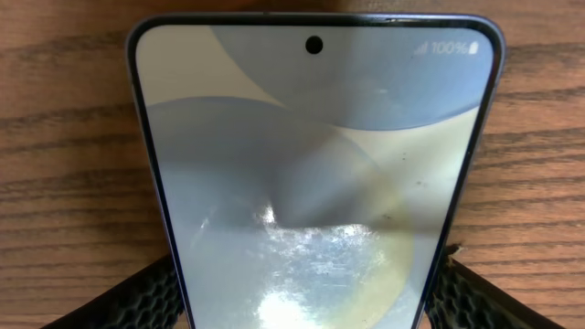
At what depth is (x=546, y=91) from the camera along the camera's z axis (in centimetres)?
7.0

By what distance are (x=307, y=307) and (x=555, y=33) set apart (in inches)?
3.66

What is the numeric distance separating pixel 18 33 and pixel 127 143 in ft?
0.102

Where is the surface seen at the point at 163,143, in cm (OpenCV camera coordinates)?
(-2.9, -0.5, 6.5)

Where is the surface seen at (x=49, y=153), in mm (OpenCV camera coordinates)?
(-64, -3, 78)

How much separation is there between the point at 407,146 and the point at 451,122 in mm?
10

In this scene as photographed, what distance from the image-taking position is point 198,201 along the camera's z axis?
73mm

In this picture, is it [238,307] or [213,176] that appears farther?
[238,307]

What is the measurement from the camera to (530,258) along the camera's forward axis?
95mm

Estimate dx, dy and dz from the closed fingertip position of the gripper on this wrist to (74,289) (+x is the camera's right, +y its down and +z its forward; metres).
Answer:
(-0.075, 0.009, 0.006)

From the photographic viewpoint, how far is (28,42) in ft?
0.214

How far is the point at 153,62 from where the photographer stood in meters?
0.057

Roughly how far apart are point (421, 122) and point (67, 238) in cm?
10.6

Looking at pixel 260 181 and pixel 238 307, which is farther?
pixel 238 307

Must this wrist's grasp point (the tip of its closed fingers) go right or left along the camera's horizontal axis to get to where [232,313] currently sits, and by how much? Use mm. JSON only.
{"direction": "left", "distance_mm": 18}

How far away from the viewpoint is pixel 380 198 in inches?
2.81

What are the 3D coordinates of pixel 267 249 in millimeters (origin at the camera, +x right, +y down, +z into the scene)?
(-7, 22, 79)

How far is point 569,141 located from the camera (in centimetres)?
7.6

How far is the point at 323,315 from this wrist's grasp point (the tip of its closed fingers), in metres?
0.017

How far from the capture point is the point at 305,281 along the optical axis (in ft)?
0.280

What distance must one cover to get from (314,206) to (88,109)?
60mm

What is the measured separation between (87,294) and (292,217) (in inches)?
3.30

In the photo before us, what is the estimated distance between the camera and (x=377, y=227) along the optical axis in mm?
76

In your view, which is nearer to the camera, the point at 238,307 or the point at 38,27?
the point at 38,27
